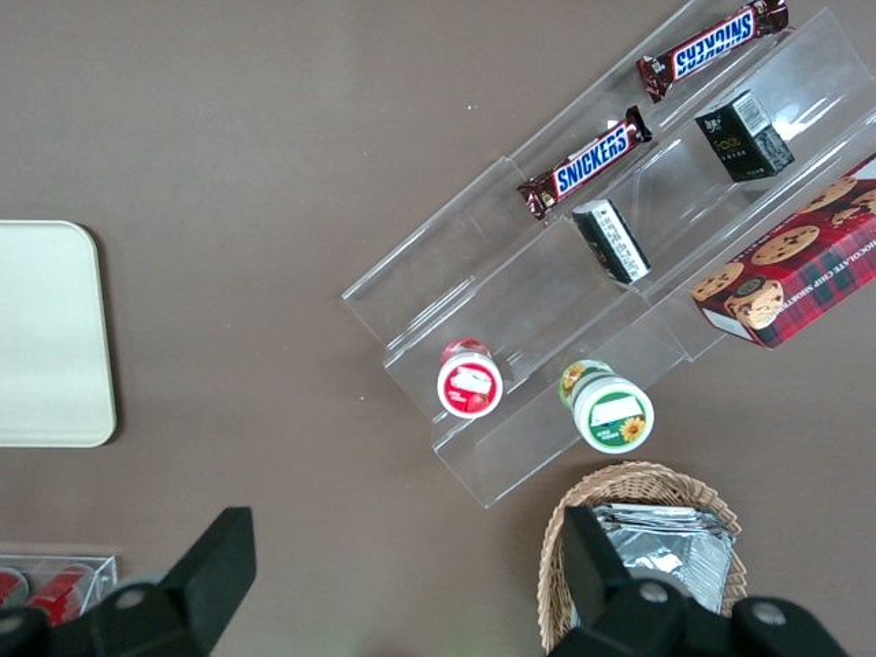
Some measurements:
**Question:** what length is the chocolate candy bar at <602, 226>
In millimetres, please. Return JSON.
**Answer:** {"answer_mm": 74}

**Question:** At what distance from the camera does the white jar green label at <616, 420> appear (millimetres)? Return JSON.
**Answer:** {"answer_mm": 372}

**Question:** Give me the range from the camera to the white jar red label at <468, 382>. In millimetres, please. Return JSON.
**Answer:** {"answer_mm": 400}

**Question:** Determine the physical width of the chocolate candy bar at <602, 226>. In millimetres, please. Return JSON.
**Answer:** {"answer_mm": 34}

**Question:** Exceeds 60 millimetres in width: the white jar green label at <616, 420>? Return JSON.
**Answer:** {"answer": false}

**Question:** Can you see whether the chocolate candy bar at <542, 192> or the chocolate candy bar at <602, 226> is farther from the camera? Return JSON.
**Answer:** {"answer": "chocolate candy bar at <542, 192>"}

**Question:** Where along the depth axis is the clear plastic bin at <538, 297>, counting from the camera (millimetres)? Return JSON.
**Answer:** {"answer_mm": 603}

